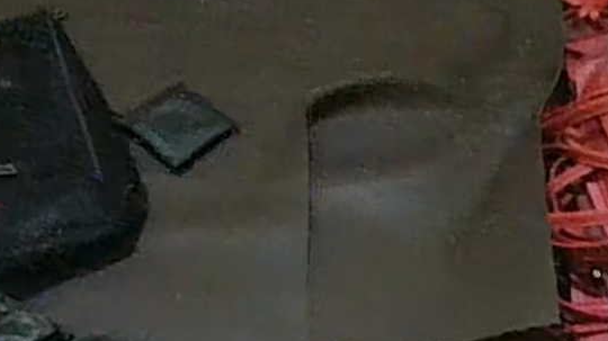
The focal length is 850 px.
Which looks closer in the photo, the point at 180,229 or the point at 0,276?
the point at 0,276

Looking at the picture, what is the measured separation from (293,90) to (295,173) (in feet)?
0.39

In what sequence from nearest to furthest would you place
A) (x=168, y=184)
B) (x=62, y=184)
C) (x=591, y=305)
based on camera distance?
(x=591, y=305)
(x=62, y=184)
(x=168, y=184)

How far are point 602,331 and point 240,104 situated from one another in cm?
51.0

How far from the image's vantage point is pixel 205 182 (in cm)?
101.7

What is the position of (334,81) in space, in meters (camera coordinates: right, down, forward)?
(0.038, -0.111, 1.059)

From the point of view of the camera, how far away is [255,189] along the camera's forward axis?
3.322ft

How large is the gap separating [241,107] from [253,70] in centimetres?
5.1

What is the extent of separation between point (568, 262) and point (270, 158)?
373mm

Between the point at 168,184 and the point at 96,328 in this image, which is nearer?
the point at 96,328

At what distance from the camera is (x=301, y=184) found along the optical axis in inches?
39.75

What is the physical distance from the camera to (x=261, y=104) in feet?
3.53

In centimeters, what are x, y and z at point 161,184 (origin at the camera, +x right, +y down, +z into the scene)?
(-17.2, 1.6, 101.9)

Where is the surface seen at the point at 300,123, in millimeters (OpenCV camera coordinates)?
(-5, -59, 1055)

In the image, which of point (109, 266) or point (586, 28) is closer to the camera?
point (109, 266)

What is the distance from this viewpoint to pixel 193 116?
106.0 centimetres

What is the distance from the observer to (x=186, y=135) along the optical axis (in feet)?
3.45

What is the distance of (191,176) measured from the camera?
1.03 metres

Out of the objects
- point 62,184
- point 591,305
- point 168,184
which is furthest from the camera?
point 168,184

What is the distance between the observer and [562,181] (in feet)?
2.89

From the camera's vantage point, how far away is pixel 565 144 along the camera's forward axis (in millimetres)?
895

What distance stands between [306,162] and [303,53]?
146 millimetres

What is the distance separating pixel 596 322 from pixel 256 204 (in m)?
0.40
